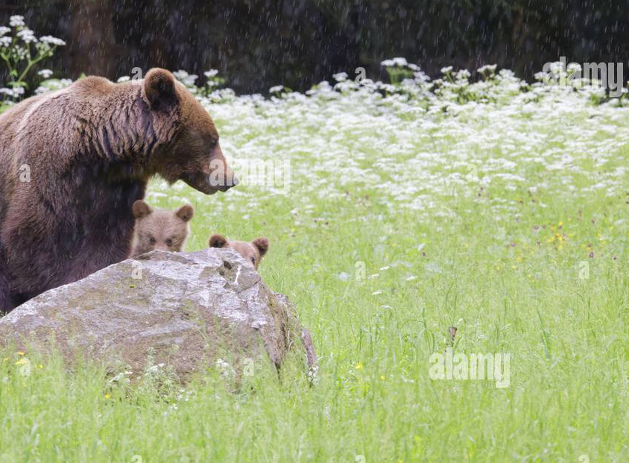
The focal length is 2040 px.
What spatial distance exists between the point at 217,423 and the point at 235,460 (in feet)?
2.31

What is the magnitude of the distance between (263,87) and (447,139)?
561 inches

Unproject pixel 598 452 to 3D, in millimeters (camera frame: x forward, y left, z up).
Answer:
(8592, -1191, -924)

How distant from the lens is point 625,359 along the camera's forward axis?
11.3 meters

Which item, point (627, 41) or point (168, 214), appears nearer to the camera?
point (168, 214)

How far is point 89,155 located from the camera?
11.8 meters

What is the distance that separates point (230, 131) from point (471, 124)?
3289mm

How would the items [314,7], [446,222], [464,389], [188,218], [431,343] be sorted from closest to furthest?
[464,389]
[431,343]
[188,218]
[446,222]
[314,7]

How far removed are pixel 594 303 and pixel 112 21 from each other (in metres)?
21.9

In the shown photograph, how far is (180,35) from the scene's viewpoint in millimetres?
36436

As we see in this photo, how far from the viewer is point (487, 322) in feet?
41.3

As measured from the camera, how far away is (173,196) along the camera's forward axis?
21.4 meters

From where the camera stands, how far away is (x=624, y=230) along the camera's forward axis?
709 inches

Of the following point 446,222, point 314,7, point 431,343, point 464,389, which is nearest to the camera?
point 464,389

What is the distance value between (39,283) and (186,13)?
24492 mm

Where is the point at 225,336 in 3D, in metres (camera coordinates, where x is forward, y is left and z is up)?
(10.00, 0.44, -0.52)

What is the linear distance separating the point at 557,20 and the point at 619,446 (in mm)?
30422

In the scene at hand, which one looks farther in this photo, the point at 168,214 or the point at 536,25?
the point at 536,25

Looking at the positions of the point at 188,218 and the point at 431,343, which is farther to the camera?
the point at 188,218

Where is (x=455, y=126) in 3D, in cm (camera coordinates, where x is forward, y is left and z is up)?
(2465, -170, 127)

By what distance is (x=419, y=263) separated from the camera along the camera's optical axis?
16.6m

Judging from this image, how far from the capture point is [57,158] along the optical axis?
38.1 ft

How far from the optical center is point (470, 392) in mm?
9482
